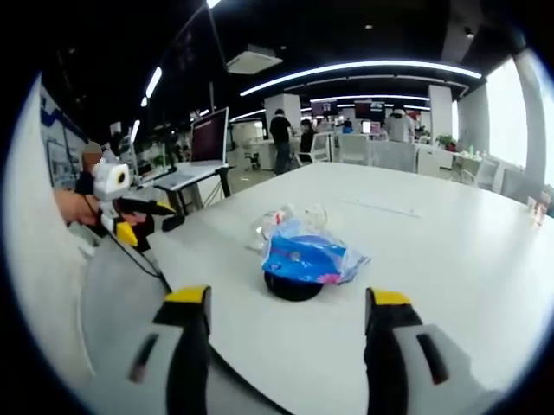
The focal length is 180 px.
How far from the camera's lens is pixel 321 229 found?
464 millimetres

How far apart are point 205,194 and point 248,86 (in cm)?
426.6

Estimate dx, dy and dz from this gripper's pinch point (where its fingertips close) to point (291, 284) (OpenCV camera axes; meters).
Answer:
(0.000, 0.072, 0.166)

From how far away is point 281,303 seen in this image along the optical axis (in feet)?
0.898

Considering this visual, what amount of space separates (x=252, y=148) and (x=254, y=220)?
15.418 ft

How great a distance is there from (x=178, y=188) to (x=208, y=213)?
0.153 metres

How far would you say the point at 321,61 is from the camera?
9.877 feet

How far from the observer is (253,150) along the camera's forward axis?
4.811 m

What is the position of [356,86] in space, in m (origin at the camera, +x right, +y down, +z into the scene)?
(2.316, -3.999, 4.565)

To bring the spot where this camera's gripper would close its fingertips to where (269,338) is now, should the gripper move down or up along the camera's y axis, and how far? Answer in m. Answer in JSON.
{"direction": "down", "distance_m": 0.131}

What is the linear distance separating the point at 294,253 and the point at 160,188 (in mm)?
615

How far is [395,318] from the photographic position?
0.211 feet

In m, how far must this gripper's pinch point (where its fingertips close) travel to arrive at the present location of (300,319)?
0.161

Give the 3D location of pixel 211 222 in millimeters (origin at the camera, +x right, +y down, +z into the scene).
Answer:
(-246, 43, 577)

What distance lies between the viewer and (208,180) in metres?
2.019

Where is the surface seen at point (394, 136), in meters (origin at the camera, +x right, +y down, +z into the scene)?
(1.591, -1.074, 2.135)

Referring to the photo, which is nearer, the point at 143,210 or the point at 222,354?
the point at 222,354

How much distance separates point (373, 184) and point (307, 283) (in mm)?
636

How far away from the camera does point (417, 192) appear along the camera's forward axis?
0.623 m

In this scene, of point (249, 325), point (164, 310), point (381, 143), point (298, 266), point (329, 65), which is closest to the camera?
point (164, 310)

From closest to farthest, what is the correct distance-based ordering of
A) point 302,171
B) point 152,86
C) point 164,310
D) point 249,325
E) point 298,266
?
1. point 164,310
2. point 249,325
3. point 298,266
4. point 302,171
5. point 152,86

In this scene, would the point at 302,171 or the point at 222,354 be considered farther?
the point at 302,171

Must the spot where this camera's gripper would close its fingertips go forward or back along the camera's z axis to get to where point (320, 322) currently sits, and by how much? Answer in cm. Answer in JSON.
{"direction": "forward", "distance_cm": 10.5}

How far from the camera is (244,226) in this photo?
528 mm

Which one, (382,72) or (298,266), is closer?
(298,266)

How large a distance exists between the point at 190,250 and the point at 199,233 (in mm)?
91

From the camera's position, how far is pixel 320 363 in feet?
0.555
